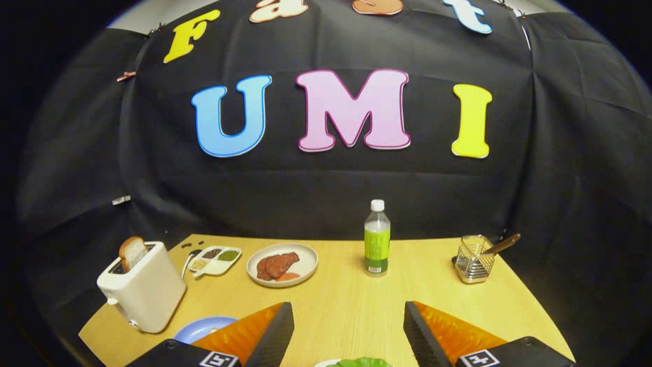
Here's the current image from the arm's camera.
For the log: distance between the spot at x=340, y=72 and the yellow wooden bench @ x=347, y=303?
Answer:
Looks like 0.759 m.
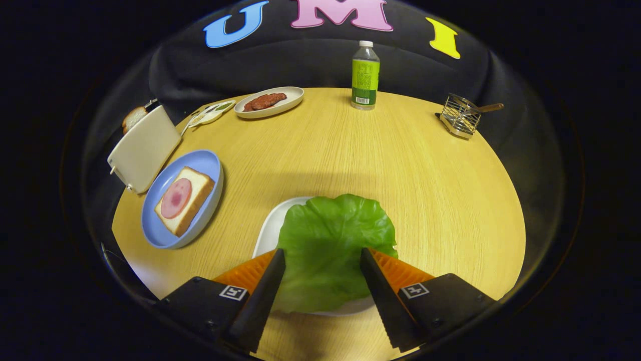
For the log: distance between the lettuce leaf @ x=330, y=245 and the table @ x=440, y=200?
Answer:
Looks like 0.165 m.
